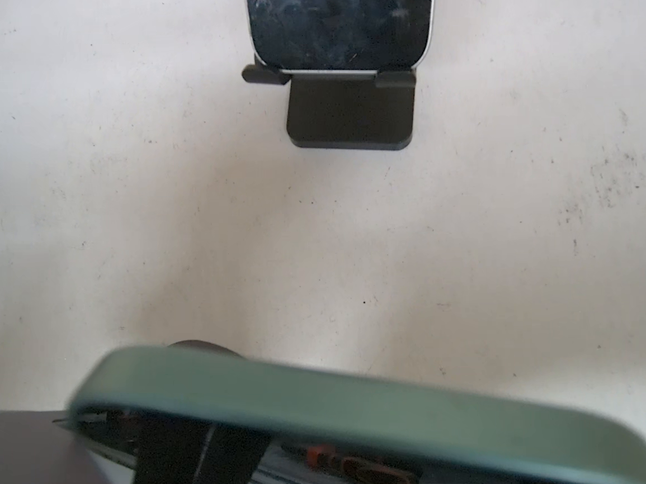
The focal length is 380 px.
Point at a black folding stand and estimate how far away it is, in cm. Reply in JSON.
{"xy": [348, 109], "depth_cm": 21.6}
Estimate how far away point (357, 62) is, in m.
0.154
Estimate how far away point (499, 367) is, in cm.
19.2
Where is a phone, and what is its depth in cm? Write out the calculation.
Location: (340, 5)
Opposite edges: (248, 9), (432, 9)
Size in the image = 432 − 248 = 184 px
Actual size ≈ 7.2 cm
Distance from the camera = focal length × actual size / size in the image = 380 × 7.2 / 184 = 14.9 cm
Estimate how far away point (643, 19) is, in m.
0.212
